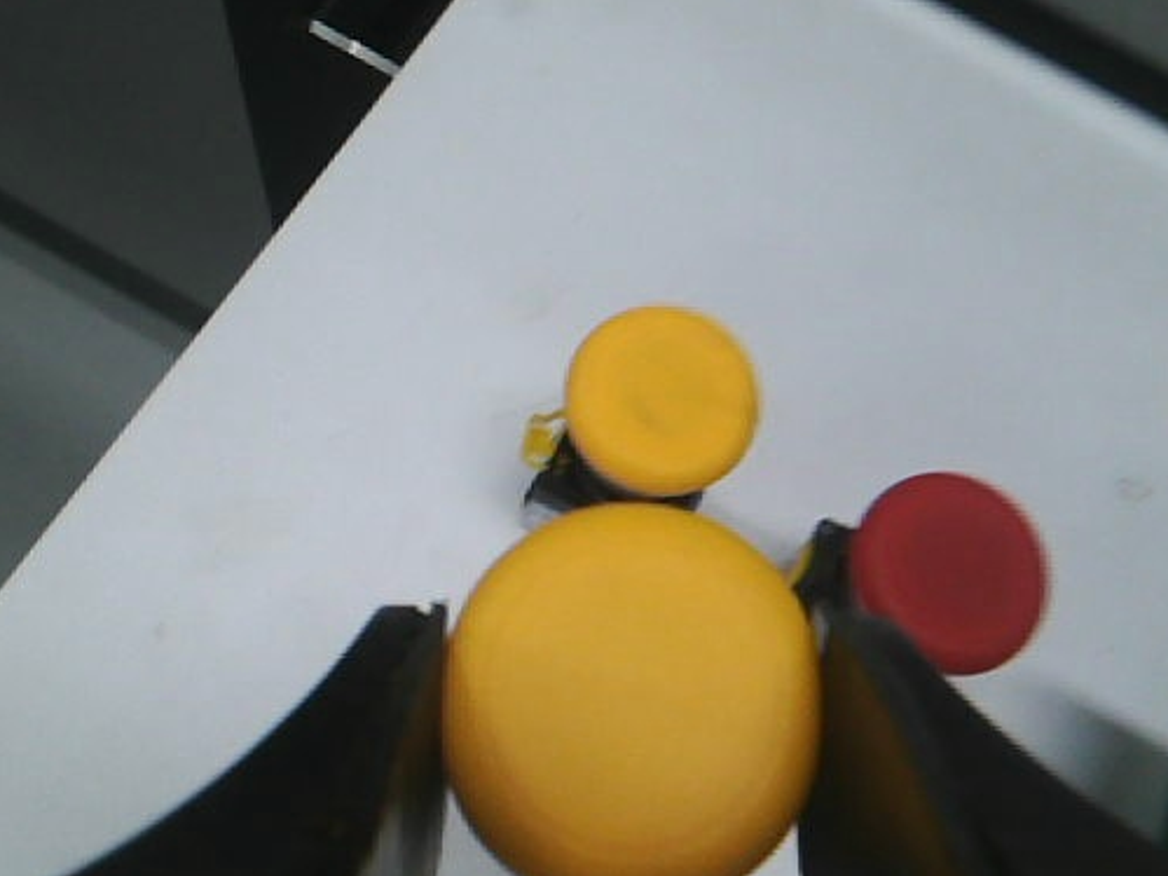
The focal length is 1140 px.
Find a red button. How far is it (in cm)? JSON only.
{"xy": [946, 558], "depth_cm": 21.4}
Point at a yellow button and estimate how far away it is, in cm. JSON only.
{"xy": [635, 675], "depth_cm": 11.4}
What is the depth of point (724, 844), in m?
0.110
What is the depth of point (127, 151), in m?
0.780
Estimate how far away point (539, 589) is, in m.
0.117
